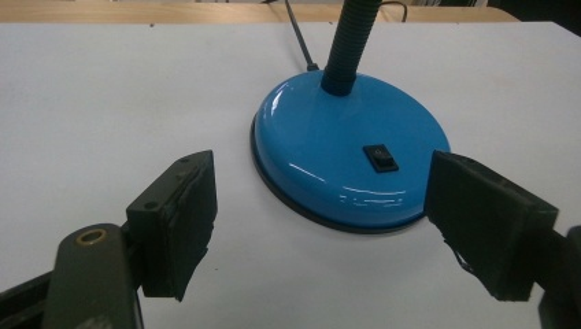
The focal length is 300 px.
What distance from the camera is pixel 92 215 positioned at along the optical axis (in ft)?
0.536

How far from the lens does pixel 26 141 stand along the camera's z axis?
190mm

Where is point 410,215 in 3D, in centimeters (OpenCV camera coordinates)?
(7.2, 3.1, 17.8)

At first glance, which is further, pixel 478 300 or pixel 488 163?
pixel 488 163

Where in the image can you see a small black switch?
(380, 158)

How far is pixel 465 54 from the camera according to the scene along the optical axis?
0.357m

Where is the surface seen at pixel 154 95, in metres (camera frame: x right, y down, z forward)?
(-0.108, -0.055, 0.235)

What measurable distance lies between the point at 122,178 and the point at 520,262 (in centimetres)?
19.3

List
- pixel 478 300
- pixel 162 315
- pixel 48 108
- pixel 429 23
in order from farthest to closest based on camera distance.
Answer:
pixel 429 23, pixel 48 108, pixel 478 300, pixel 162 315

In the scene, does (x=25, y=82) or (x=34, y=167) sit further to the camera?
(x=25, y=82)

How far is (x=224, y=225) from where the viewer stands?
17.1 centimetres

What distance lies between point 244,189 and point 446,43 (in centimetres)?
33.3

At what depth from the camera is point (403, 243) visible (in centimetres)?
17.9

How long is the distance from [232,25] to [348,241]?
0.875 ft

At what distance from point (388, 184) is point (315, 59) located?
0.175m

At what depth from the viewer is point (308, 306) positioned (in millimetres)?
148

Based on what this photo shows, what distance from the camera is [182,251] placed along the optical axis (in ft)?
0.238

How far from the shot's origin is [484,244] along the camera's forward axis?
0.076 metres
